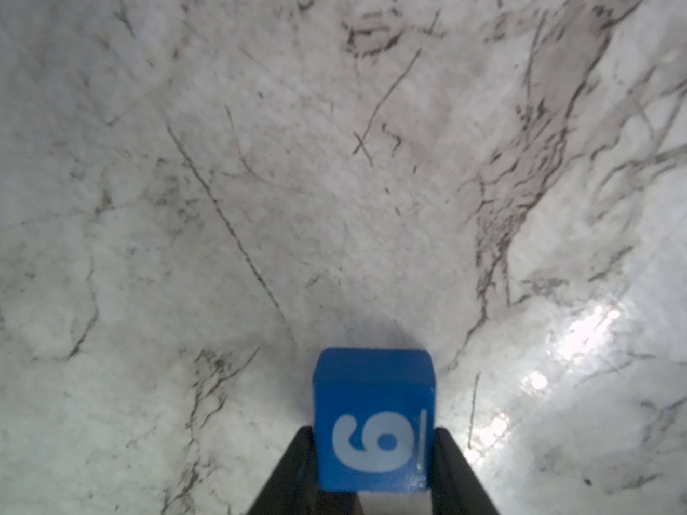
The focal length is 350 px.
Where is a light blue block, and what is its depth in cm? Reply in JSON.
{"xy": [374, 386], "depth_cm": 8.3}
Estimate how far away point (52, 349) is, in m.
0.099
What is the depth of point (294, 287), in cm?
9.2
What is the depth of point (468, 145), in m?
0.081
